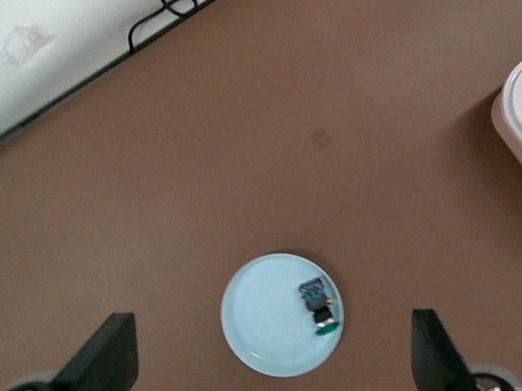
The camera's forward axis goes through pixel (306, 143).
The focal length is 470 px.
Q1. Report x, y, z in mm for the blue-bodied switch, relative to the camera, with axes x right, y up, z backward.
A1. (17, -237, -683)

